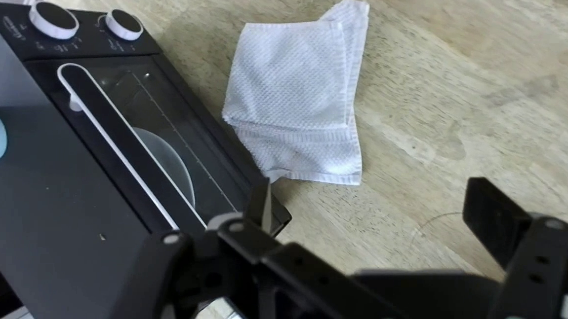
The white cloth has a width of 16.7 cm.
Of the white cloth and the oven, the more remote from the camera is the white cloth.
Straight-line distance, the oven at x=56, y=186 to the handle at x=130, y=147: 9.9 cm.
